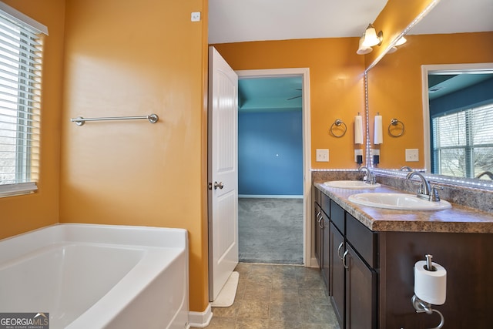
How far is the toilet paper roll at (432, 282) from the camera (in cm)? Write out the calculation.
Edge pixels: (432, 262), (432, 304)
Physical size ~ 13.6 cm
Size in the image = 304 - 262 = 42 px
Focal length ~ 210 px
Depth = focal length * physical size / size in the image = 210 * 13.6 / 42 = 68.0 cm
